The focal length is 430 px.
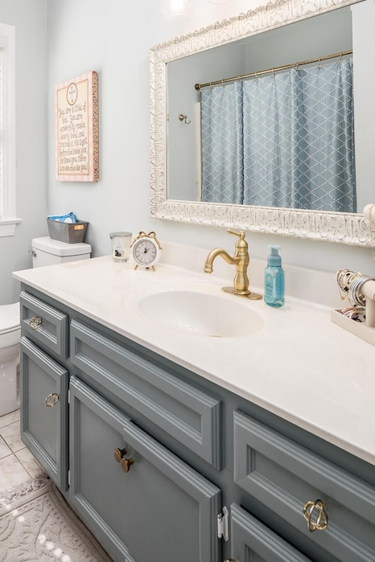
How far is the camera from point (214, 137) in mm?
1628

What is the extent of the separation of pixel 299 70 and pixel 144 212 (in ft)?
3.14

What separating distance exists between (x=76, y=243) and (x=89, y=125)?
0.65 metres

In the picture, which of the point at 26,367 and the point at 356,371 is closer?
the point at 356,371

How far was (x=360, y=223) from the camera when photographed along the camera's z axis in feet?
4.03

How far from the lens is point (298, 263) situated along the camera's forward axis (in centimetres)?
142

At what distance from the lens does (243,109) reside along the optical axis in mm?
1514

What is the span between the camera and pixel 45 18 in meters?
2.74

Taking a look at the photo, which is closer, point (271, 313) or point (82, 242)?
point (271, 313)

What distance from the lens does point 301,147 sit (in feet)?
4.46

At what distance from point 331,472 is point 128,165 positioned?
1.76m

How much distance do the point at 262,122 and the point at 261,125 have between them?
11 mm

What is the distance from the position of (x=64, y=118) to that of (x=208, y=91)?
1.24 m

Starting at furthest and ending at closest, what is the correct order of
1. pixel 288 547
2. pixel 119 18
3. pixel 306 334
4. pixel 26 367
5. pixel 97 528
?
pixel 119 18 > pixel 26 367 > pixel 97 528 > pixel 306 334 > pixel 288 547

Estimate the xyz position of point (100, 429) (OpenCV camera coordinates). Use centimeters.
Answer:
(-27, 46, 129)

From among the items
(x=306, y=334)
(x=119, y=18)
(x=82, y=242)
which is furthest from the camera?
(x=82, y=242)

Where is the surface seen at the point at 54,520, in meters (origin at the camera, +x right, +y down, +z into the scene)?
(-0.50, 0.90, 1.59)

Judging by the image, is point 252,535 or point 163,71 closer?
point 252,535

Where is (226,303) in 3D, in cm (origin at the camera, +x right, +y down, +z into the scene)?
(13, 8, 143)

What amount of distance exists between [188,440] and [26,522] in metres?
1.02

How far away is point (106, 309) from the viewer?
1291 millimetres

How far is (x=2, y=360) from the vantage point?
2.24 meters

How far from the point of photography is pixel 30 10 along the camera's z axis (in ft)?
8.77
